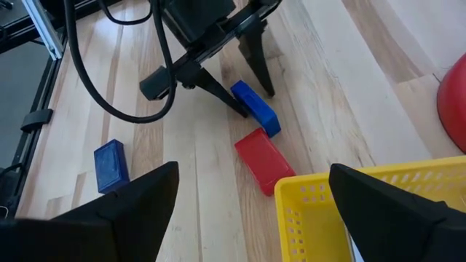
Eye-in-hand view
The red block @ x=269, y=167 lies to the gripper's right.
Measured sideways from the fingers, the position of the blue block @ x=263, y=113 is 0.019 m right.
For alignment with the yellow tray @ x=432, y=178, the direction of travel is right.
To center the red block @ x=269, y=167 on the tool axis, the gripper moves 0.023 m right and 0.054 m down.
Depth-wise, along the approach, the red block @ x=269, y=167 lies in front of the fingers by 0.104 m.
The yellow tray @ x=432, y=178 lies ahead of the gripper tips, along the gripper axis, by 0.046 m.
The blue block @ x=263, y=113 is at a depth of 0.237 m.
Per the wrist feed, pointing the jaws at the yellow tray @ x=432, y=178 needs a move down.
